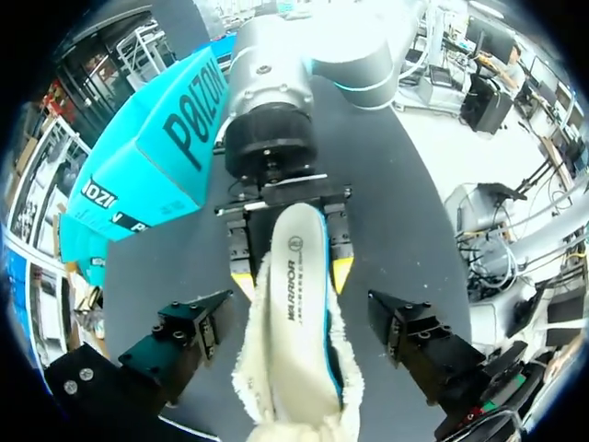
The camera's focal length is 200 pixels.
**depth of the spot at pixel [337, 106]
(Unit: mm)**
317 millimetres.

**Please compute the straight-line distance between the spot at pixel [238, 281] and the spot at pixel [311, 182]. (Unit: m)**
0.115 metres.

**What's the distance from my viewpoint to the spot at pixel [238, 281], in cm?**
17.4 centimetres.

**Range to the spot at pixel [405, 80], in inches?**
52.5 inches.

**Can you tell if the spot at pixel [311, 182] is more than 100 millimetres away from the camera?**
Yes.

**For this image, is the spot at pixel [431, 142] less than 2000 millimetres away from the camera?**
Yes.

